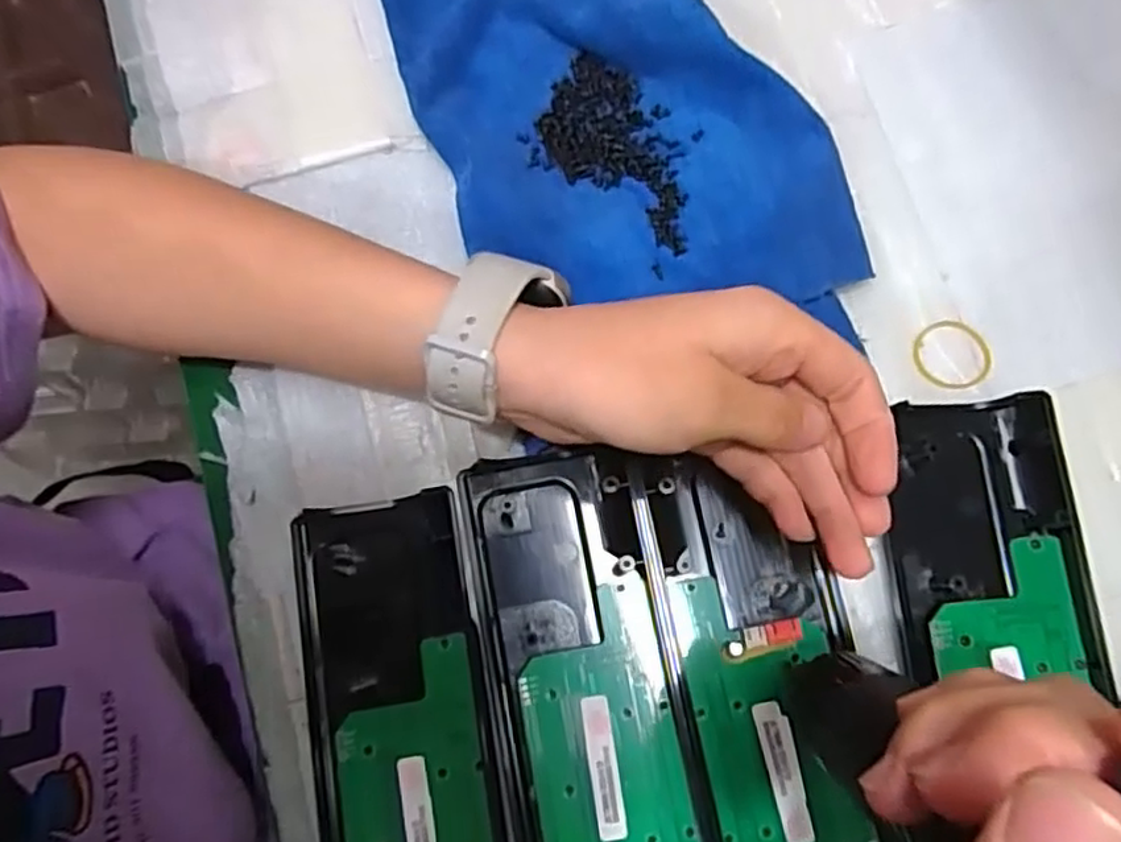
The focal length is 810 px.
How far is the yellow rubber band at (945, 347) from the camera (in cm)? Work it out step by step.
Edge pixels: (911, 354), (991, 354)
Real size ~ 3.3 cm
Apparent size = 991 - 911 = 80 px
Distance from the camera = focal length * real size / apparent size = 810 * 3.3 / 80 = 33.4 cm
